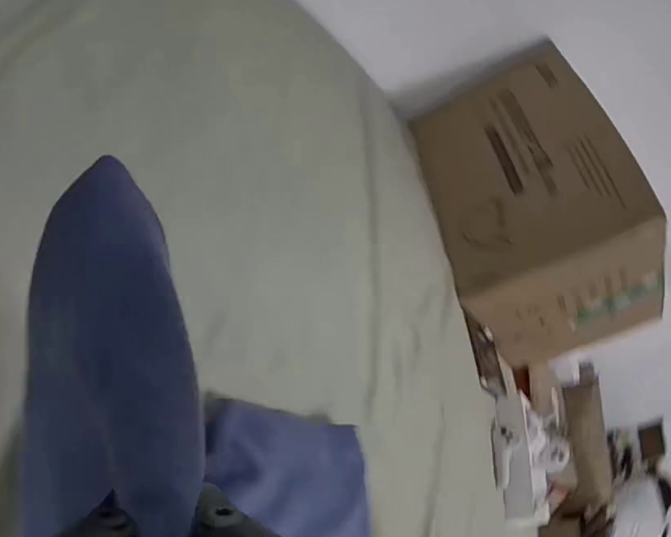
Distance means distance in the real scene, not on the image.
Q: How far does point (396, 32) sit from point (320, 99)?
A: 20.3 in
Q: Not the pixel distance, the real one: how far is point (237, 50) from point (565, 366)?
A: 73.6 in
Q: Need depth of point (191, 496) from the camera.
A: 3.6 in
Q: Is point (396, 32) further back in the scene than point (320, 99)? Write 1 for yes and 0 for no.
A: 1
